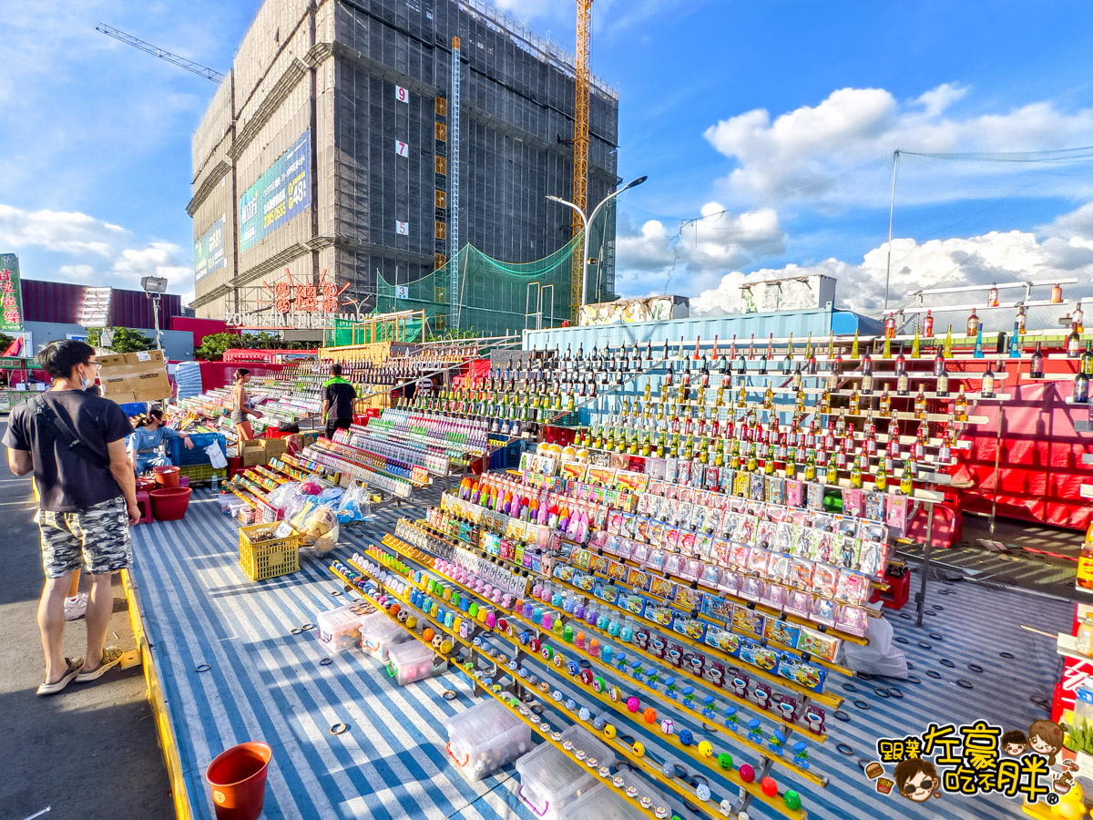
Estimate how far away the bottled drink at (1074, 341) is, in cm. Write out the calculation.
Edges: (1073, 321), (1073, 357)
Physical size: about 24.3 cm
Apparent size = 357 - 321 = 36 px
Focal length: about 500 px
Distance = focal length * physical size / apparent size = 500 * 24.3 / 36 = 337.5 cm
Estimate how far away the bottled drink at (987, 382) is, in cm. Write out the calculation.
Edges: (988, 363), (987, 398)
Physical size: about 26.0 cm
Apparent size = sqrt((988 - 987)^2 + (398 - 363)^2) = 35 px
Distance = focal length * physical size / apparent size = 500 * 26.0 / 35 = 371.4 cm
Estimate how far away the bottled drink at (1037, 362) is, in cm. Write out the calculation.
Edges: (1037, 342), (1037, 379)
Physical size: about 25.8 cm
Apparent size = 379 - 342 = 37 px
Distance = focal length * physical size / apparent size = 500 * 25.8 / 37 = 348.6 cm
